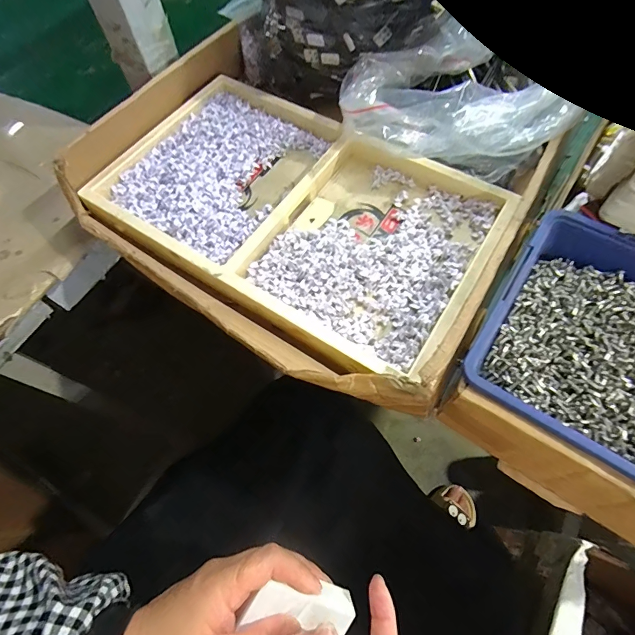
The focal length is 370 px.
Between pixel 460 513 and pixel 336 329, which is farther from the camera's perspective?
pixel 460 513

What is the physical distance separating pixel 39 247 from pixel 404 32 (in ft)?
1.257

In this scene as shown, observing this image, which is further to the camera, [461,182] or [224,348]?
[224,348]

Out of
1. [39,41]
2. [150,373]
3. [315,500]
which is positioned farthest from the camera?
[150,373]

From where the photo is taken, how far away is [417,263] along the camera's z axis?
0.297m

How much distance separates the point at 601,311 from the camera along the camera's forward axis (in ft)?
0.788

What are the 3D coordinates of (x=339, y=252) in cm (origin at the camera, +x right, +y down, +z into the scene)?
(1.8, -5.2, 29.8)

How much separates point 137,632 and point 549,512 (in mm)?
844

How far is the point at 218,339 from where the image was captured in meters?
1.194

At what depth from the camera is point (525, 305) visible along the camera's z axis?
23.9 cm

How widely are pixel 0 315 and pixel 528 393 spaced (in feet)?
1.302

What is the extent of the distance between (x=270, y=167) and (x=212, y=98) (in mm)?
104

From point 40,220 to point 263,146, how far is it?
0.743ft

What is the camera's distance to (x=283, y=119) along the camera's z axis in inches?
14.71

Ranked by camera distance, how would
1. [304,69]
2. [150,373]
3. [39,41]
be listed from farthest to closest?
[150,373] → [39,41] → [304,69]

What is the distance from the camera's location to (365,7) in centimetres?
30.9

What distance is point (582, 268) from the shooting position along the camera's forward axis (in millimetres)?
252

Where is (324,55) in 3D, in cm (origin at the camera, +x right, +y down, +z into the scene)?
(0.6, -24.3, 34.7)

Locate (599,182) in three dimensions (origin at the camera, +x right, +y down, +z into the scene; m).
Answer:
(0.203, -0.097, 0.269)

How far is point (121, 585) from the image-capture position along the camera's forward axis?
0.260 meters

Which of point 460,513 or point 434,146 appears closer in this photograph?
point 434,146

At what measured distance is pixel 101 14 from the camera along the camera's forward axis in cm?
31.0

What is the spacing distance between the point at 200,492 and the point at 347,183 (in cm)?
37.9
